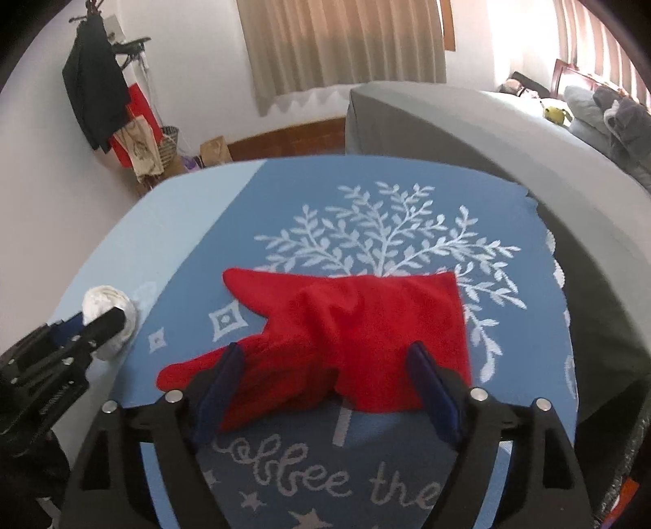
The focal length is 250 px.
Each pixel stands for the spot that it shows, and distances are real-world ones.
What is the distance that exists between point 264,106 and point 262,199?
182.6 cm

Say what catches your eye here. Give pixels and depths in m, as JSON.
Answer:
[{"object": "red cloth", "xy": [338, 338], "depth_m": 0.116}]

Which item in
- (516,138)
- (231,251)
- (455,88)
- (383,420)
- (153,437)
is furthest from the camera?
(455,88)

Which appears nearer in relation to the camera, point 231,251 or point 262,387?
point 262,387

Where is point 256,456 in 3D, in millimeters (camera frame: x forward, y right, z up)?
(96, -35, -88)

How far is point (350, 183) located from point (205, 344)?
195 mm

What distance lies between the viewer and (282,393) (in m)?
0.104

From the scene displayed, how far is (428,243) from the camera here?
0.171 m

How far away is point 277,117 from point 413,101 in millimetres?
1287

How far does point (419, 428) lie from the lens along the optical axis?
9.6 centimetres

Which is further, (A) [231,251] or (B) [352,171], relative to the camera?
(B) [352,171]

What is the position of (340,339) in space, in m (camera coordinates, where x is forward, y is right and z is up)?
(0.117, 0.006, -0.030)

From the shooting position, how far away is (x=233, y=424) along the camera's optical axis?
102 millimetres

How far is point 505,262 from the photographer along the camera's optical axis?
14.9 centimetres

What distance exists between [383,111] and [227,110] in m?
1.306

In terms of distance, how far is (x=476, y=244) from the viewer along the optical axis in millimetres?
165

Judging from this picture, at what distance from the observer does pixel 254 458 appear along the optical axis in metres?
0.096

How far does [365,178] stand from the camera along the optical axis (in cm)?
24.0
